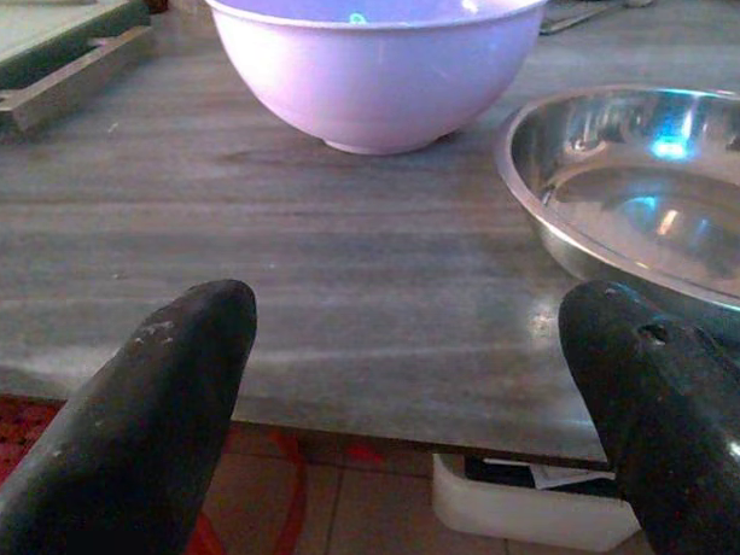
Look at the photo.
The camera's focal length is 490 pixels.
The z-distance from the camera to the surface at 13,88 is 10.2 in.
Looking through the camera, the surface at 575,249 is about 4.9 in away.
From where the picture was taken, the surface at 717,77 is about 11.1 in away.
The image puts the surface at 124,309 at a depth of 5.9 in.
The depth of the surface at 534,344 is 5.3 in.
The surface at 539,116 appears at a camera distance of 7.1 in.
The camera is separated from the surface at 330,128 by 7.5 in.
